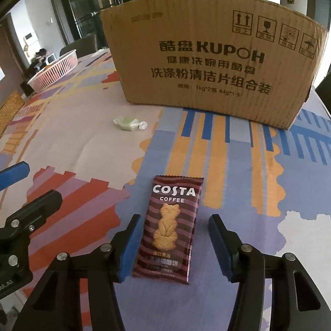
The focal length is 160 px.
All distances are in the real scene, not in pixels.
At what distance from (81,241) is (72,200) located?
49 millimetres

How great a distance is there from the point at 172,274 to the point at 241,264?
57mm

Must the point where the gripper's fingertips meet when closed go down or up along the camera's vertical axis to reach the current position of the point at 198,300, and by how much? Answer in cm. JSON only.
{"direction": "down", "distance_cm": 6.1}

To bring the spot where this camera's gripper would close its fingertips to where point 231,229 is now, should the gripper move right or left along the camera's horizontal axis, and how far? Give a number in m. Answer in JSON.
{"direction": "right", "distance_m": 0.045}

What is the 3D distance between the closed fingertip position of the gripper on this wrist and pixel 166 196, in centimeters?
2.1

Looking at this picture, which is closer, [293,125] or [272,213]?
[272,213]

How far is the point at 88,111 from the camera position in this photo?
242 mm

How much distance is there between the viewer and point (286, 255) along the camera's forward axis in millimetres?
54

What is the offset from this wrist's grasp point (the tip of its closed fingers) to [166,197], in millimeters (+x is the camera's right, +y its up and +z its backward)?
(-9, 18, -4)

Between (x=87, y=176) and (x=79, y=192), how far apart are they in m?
0.021

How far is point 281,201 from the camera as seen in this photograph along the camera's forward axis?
118 mm

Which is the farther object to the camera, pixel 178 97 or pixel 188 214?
pixel 178 97

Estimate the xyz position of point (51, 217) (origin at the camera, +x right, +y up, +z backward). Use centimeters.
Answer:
(-13.9, -5.9, -14.5)

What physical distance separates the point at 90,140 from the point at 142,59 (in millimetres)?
124

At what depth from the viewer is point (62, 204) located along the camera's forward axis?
5.99 inches

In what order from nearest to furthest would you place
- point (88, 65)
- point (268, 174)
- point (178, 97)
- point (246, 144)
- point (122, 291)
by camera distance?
1. point (122, 291)
2. point (268, 174)
3. point (246, 144)
4. point (178, 97)
5. point (88, 65)

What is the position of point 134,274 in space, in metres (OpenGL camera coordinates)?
(-0.027, -0.087, -0.104)

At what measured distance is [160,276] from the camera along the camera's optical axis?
0.098m

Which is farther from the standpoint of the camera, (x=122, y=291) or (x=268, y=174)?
(x=268, y=174)

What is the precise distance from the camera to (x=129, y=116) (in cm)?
19.4

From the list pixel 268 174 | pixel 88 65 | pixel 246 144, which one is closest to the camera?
pixel 268 174

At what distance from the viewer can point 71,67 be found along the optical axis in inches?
18.34

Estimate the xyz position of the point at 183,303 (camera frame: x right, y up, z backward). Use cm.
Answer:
(1.2, -10.8, -8.7)

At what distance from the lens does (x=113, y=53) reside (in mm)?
148

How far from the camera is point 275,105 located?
13.6cm

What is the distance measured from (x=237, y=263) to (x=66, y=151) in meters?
0.239

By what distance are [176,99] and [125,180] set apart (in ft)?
0.384
